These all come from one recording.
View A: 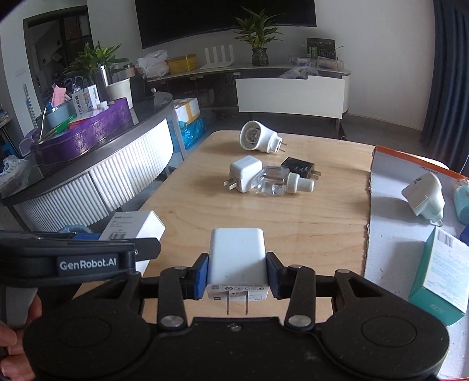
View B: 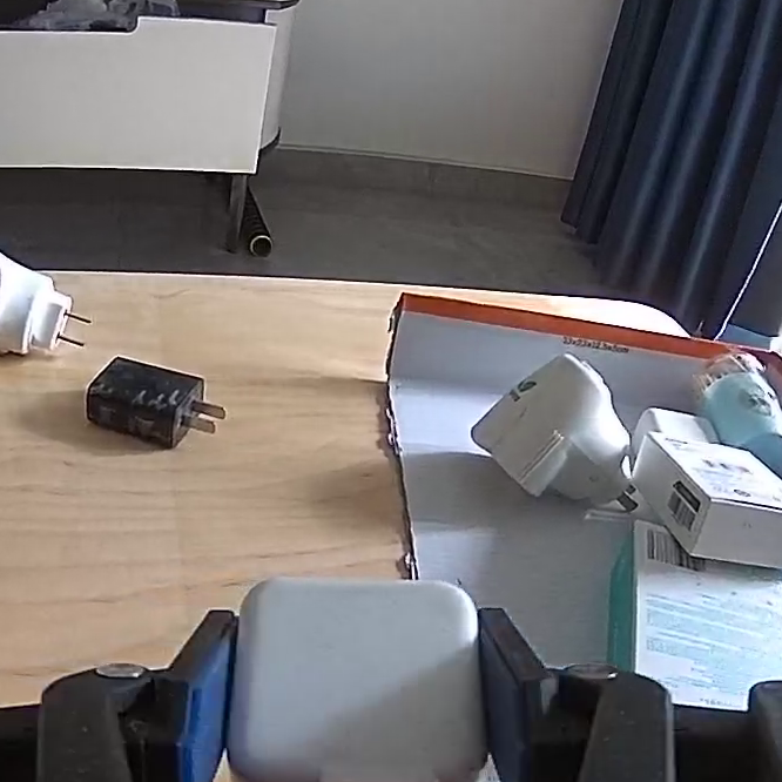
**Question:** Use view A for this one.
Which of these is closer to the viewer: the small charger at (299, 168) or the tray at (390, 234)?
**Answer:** Pretty sure it's the tray.

